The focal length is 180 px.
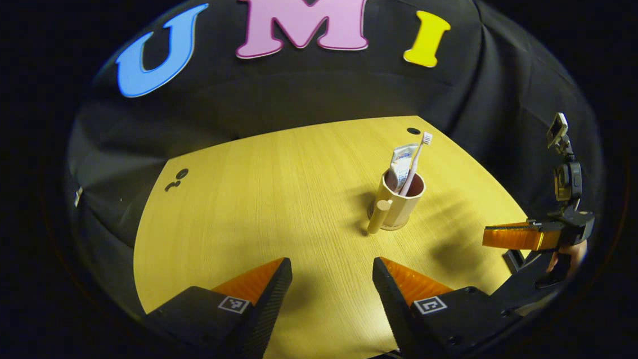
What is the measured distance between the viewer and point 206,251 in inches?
12.21

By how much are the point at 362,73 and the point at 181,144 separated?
675mm

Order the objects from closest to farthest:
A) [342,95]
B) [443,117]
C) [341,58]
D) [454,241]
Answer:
1. [454,241]
2. [341,58]
3. [342,95]
4. [443,117]

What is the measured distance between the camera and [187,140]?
1.667 ft

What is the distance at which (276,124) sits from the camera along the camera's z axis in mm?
578

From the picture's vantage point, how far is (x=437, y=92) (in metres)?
0.545

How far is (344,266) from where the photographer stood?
286mm

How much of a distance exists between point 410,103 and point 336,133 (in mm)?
342

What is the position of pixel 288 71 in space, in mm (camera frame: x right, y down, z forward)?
(-91, -344, 419)

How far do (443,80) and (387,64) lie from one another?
0.291 metres

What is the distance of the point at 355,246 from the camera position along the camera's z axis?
0.313 meters

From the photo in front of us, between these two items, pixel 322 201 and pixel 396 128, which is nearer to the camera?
pixel 322 201

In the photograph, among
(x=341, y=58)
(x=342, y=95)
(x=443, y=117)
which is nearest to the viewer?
(x=341, y=58)

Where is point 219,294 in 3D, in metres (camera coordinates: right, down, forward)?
(-0.057, 0.070, 0.068)

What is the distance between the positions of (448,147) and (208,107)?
83.1 cm

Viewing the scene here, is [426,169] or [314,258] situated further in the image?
[426,169]

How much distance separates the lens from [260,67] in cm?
38.6

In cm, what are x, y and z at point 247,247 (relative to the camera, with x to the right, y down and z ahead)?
(-14.7, 15.4, 32.2)

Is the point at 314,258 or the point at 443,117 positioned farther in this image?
the point at 443,117

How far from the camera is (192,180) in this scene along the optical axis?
47.9 cm

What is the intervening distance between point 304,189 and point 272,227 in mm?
128

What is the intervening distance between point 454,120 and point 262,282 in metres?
0.999

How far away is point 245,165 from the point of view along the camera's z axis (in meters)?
0.514
